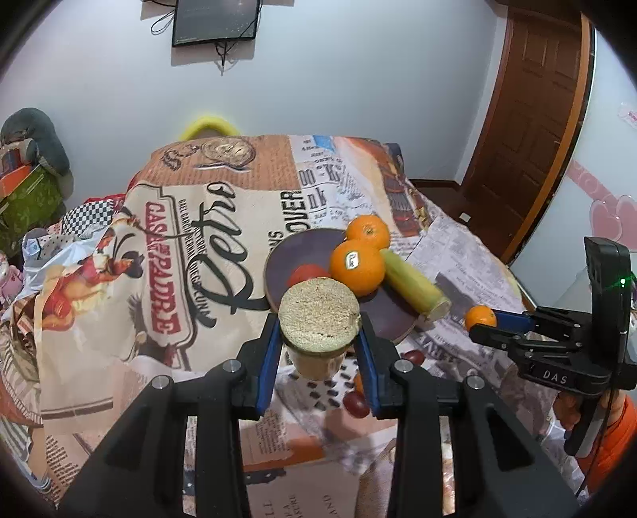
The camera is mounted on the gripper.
how much farther the point at (x=426, y=237) is than the point at (x=198, y=350) = 18.8 cm
the point at (x=514, y=211) distance from lens = 148.9 cm
camera-to-point at (x=126, y=358) distance = 18.4 cm
